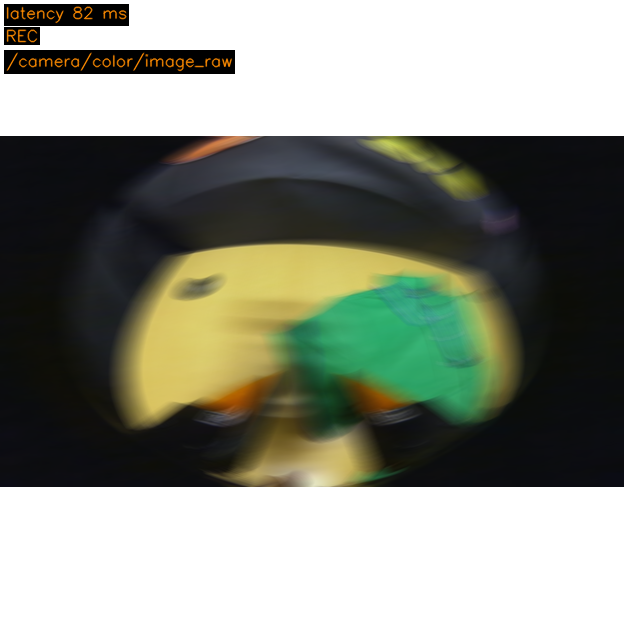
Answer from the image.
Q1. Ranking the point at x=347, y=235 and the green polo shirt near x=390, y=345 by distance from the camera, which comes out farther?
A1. The point at x=347, y=235

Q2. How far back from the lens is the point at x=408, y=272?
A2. 293 millimetres

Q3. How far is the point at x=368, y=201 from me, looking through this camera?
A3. 213 millimetres

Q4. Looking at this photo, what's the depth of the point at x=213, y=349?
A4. 162 millimetres

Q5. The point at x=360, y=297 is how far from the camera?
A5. 230 millimetres

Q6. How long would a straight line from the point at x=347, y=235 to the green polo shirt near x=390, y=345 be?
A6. 271 millimetres

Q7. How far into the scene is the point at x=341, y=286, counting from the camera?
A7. 242 millimetres

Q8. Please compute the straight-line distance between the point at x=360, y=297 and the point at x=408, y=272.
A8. 176 millimetres

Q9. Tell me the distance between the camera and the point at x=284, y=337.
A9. 181 millimetres

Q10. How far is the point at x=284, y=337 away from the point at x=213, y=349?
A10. 93 millimetres

